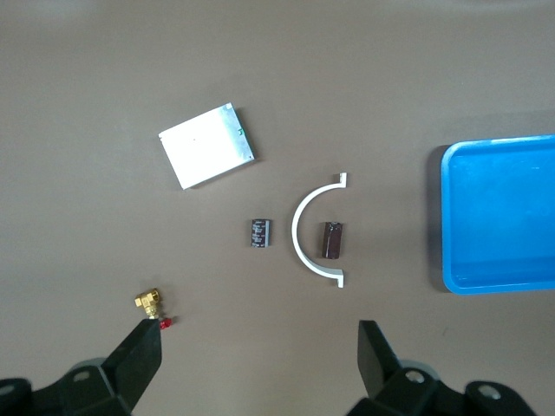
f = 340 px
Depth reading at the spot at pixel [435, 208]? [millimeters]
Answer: 594 mm
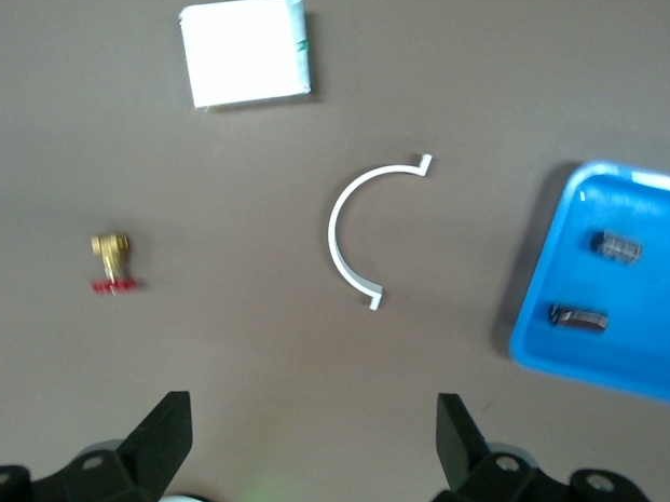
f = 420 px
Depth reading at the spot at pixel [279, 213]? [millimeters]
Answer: 531 mm
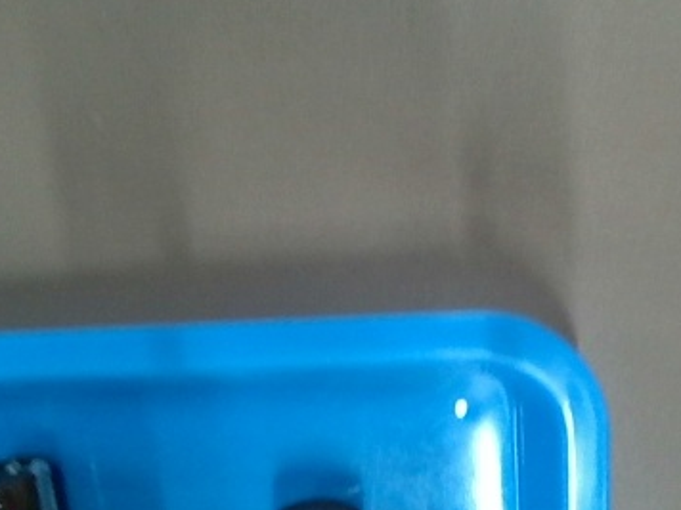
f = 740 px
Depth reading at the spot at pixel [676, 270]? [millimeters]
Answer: 225 mm
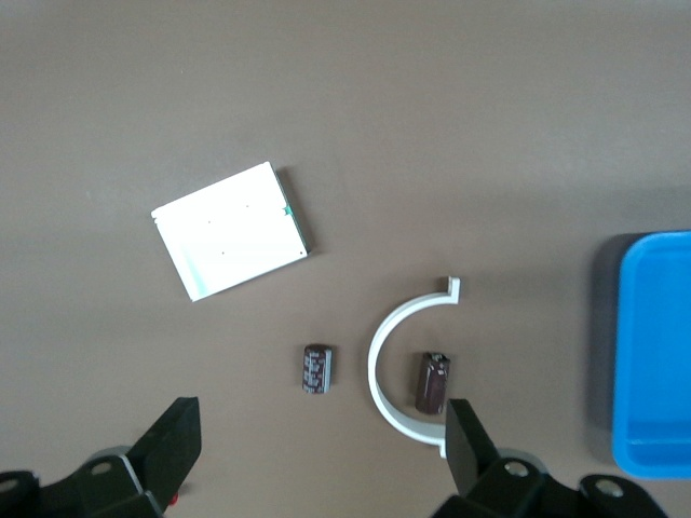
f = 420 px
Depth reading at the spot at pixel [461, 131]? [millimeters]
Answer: 425 mm
